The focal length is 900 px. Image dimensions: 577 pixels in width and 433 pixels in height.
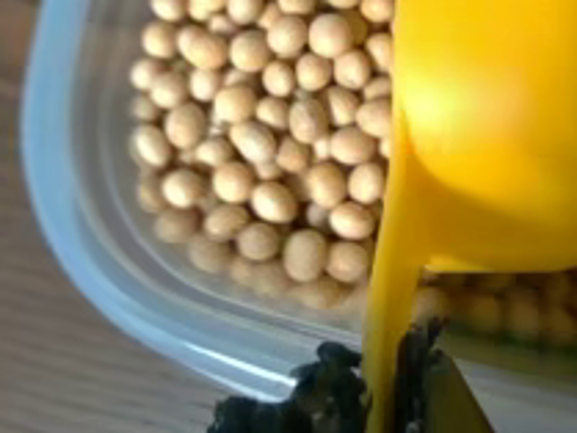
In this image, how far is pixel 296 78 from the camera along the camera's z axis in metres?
0.147

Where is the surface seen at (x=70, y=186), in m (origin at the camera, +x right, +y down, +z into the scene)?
(-0.032, -0.005, 0.138)

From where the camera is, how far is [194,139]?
0.478 ft

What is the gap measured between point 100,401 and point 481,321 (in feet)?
0.341

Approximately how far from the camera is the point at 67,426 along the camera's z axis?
0.704ft

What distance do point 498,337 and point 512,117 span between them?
0.141 feet

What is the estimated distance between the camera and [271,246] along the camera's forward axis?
143mm

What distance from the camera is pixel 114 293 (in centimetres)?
13.2

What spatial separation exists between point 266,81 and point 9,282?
105 millimetres

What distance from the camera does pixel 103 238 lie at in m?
0.135

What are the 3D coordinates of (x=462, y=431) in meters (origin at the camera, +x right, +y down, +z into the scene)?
(0.015, 0.018, 0.077)

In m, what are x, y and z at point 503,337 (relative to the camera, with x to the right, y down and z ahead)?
(0.034, 0.019, 0.142)

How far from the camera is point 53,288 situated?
21.9 centimetres

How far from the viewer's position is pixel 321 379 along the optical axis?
89 mm

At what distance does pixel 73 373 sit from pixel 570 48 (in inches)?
5.71

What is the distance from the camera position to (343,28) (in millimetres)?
145
